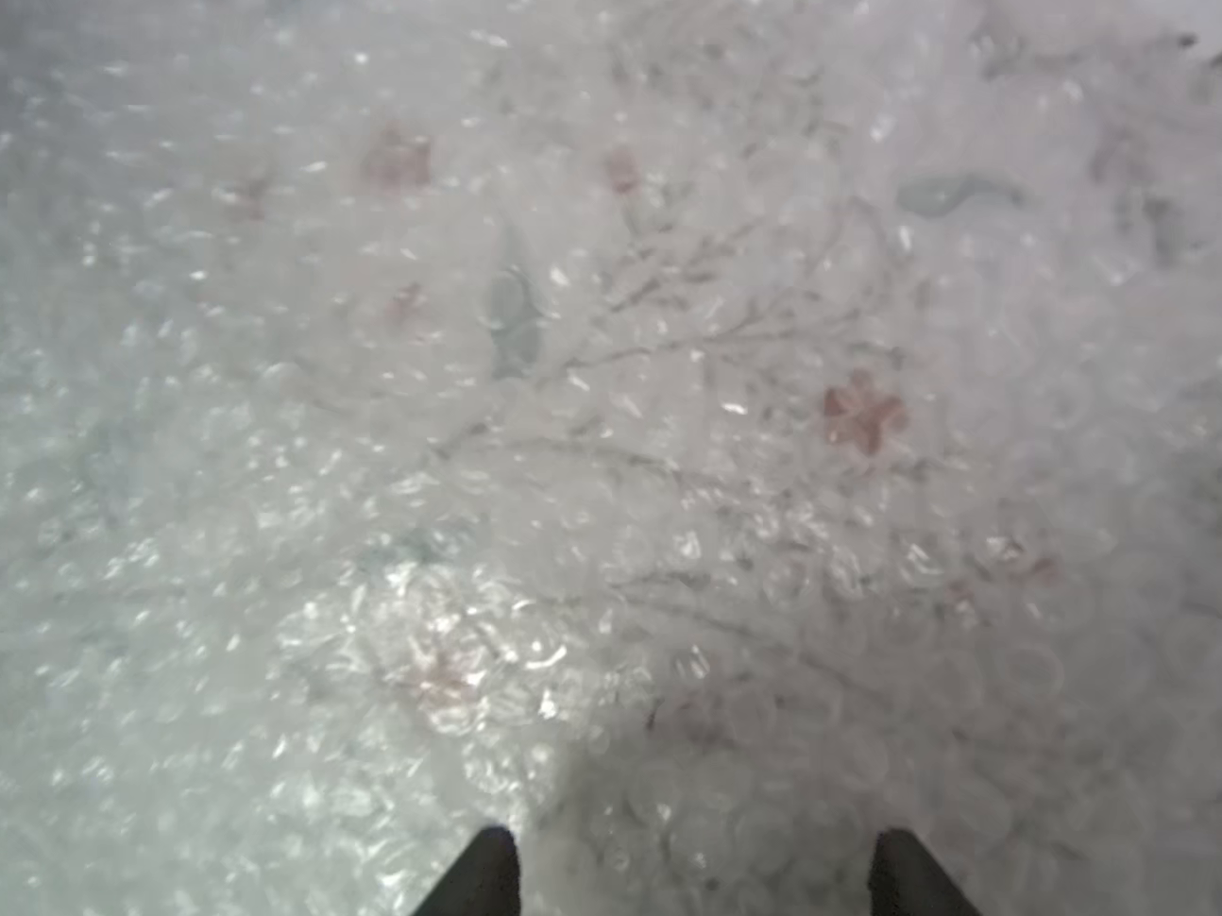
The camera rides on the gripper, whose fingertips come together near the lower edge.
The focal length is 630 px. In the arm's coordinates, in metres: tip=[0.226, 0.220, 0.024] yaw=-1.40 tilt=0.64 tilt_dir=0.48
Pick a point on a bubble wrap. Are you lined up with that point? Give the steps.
Bubble wrap: pixel (699, 415)
Where the gripper would land if lowered straight down: (715, 841)
Offset right in the picture ≈ -0.002 m
Offset up in the picture ≈ 0.068 m
Picture right, in the arm's axes = (cos(yaw), sin(yaw)) = (cos(-1.40), sin(-1.40)) = (0.170, -0.985)
Picture up, in the arm's axes = (-sin(yaw), cos(yaw)) = (0.985, 0.170)
Move = offset right × picture right + offset up × picture up = -0.002 × (0.170, -0.985) + 0.068 × (0.985, 0.170) = (0.067, 0.014) m
Target = tip + move = (0.226, 0.220) + (0.067, 0.014) = (0.293, 0.234) m
Length of the move = √(0.067² + 0.014²) = 0.068 m
Lined up (within 0.02 m)? 0.068 ≥ 0.02, so no
